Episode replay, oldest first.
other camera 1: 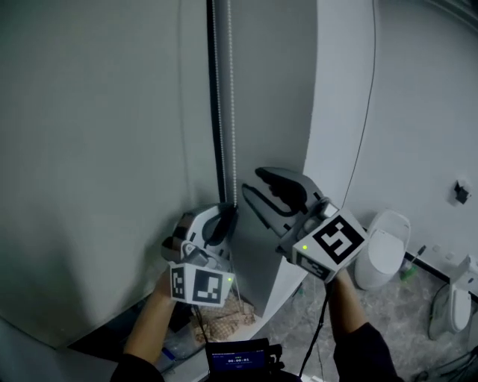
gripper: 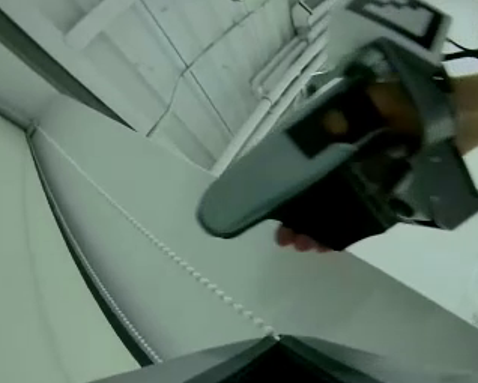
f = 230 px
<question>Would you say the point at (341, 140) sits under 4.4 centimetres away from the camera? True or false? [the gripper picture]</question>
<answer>false</answer>
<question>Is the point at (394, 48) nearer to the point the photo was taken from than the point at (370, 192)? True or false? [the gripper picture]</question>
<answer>true</answer>
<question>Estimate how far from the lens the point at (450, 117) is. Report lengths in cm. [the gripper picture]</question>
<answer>~8.6 centimetres</answer>
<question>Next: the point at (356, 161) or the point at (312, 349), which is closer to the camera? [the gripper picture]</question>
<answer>the point at (312, 349)</answer>
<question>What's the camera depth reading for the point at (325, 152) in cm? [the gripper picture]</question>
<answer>~10.3 centimetres</answer>
